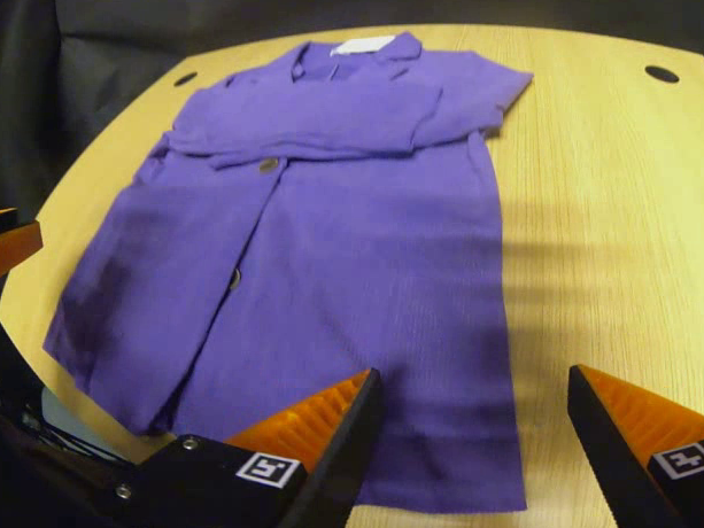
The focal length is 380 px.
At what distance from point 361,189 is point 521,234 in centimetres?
13.7

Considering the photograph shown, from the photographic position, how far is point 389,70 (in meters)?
0.441

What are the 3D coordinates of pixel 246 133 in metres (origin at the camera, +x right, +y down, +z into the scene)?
(-0.125, -0.153, 0.375)

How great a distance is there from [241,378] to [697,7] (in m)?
0.816

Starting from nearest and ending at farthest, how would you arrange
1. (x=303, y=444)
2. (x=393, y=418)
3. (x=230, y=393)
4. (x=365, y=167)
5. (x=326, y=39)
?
(x=303, y=444), (x=393, y=418), (x=230, y=393), (x=365, y=167), (x=326, y=39)

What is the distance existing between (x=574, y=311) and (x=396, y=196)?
6.59 inches

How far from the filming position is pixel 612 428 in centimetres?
8.3

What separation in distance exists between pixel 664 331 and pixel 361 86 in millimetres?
418

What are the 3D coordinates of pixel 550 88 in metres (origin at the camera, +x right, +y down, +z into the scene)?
(0.226, -0.240, 0.350)

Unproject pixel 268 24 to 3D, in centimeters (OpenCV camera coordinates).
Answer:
(-22.1, -53.7, 60.9)

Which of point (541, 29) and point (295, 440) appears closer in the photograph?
point (295, 440)

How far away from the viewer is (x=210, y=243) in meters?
0.304

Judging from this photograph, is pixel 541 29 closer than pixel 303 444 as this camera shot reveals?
No

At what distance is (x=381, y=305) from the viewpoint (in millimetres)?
242

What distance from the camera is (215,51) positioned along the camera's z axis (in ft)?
2.371

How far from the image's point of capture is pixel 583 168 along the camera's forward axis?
0.267 metres

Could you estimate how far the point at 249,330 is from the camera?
0.255 metres

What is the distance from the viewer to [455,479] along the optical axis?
172mm

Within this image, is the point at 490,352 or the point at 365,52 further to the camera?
the point at 365,52

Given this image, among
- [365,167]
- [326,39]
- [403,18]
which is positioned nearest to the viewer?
[365,167]

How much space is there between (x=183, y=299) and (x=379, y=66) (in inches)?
16.64

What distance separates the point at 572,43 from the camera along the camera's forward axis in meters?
0.422

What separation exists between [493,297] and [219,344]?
7.65 inches
